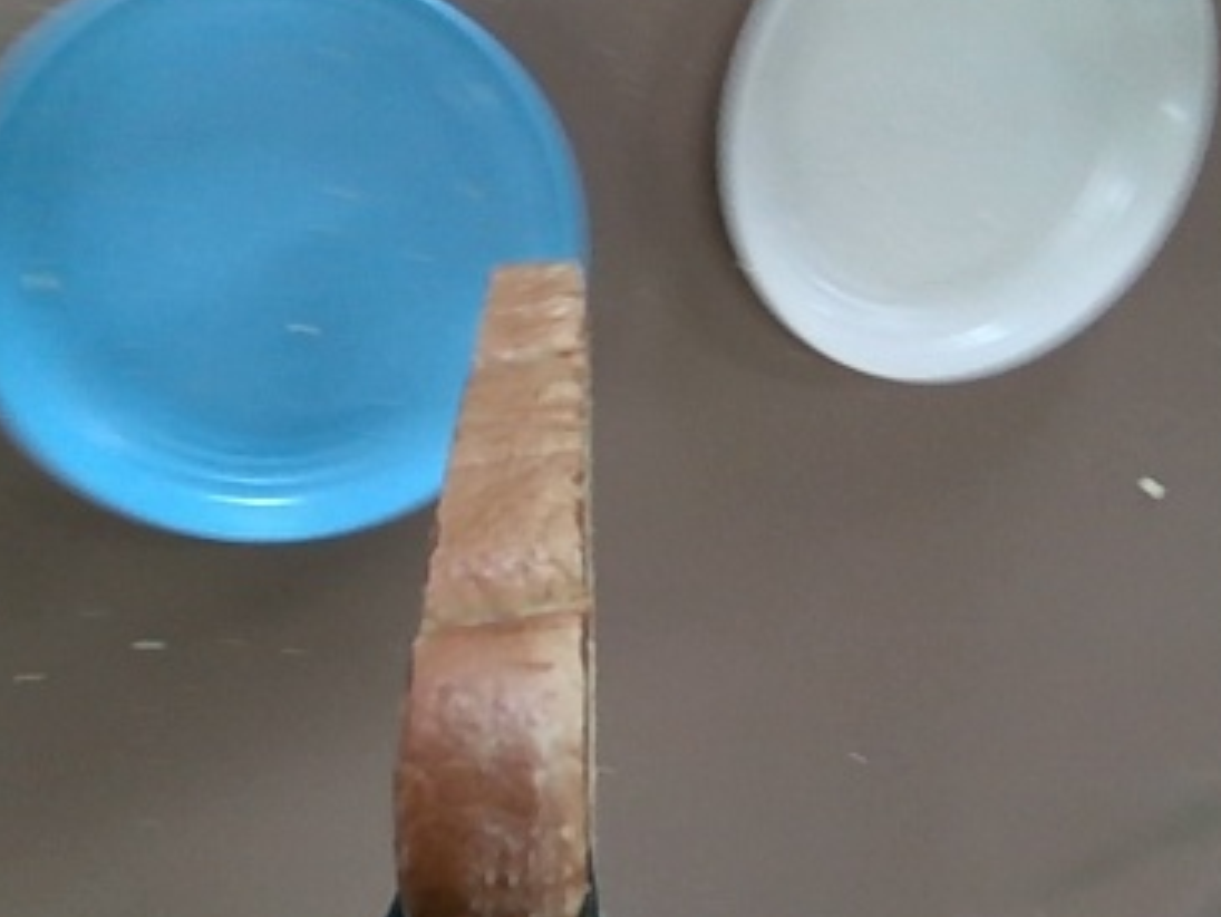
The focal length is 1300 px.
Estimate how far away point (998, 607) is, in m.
0.60
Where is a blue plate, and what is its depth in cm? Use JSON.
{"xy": [235, 192], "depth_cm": 42.1}
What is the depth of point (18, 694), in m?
0.48
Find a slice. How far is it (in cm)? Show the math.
Location: (496, 704)
Endpoints: (406, 717), (590, 717)
Size in pixels = 590 - 406 = 184 px
True size ≈ 1.6 cm
Depth = focal length × true size / size in pixels = 1300 × 1.6 / 184 = 11.3 cm
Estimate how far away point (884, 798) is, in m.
0.63
